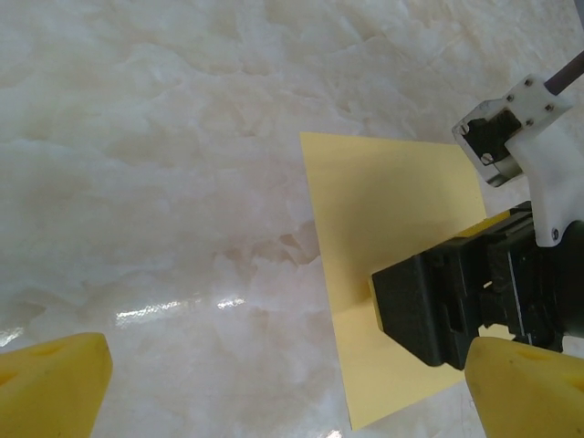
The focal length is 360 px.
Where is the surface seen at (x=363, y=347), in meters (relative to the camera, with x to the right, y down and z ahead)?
(0.049, 0.079, 0.228)

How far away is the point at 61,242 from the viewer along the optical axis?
0.525 feet

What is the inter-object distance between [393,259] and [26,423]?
228 millimetres

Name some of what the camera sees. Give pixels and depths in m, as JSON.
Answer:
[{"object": "sheet", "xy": [383, 210], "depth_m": 0.262}]

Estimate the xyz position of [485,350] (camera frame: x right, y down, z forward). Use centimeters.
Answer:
(4.8, 3.1, 8.6)

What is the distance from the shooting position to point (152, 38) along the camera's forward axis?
7.96 inches

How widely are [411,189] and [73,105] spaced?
231 millimetres

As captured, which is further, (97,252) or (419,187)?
(419,187)

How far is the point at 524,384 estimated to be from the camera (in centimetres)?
7.3

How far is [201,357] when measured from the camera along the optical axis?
17.9 centimetres

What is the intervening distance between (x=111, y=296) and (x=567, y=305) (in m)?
0.200

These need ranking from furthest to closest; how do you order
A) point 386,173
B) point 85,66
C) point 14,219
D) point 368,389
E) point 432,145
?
point 432,145 > point 386,173 > point 368,389 > point 85,66 > point 14,219

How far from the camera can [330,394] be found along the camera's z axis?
209 mm

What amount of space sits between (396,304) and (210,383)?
10.2cm

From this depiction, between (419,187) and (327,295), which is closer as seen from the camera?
(327,295)

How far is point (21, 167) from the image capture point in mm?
158

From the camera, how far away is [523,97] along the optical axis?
5.98 inches

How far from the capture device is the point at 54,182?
0.163 metres
